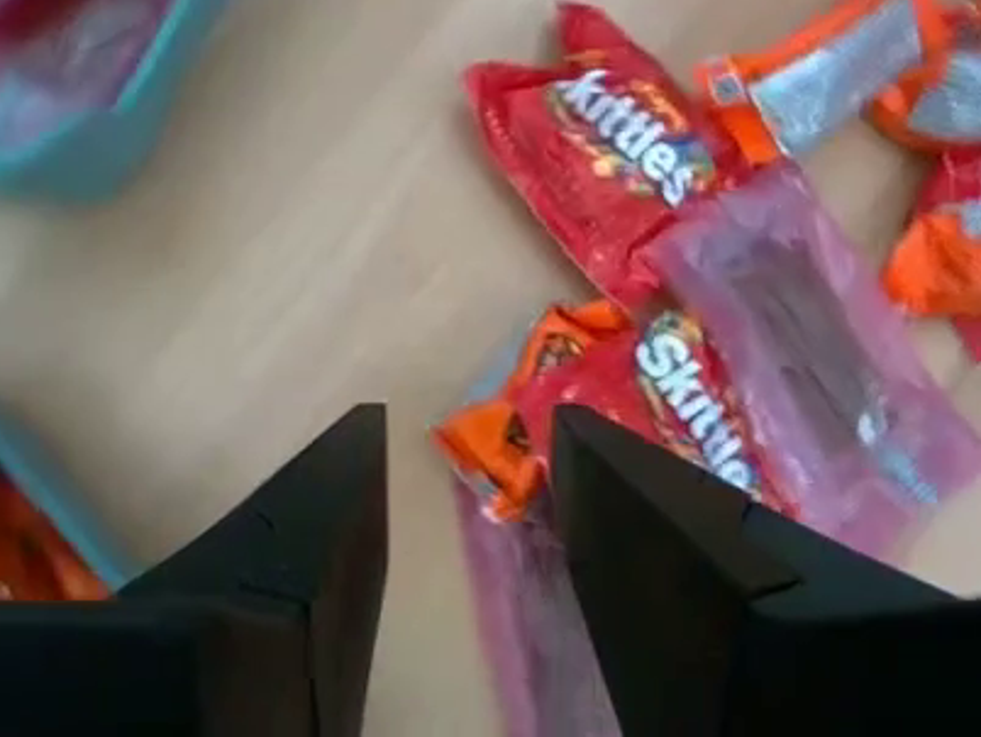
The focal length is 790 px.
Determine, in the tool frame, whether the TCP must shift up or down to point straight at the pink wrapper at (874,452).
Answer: down
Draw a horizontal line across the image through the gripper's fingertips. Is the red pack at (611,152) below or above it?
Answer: above
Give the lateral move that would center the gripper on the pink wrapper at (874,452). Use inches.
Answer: 5.1 right
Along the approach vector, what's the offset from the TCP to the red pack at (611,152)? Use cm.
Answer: 13.2
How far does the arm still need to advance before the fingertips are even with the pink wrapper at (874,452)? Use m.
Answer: 0.105
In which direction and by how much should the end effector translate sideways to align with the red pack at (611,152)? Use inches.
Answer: 2.0 right
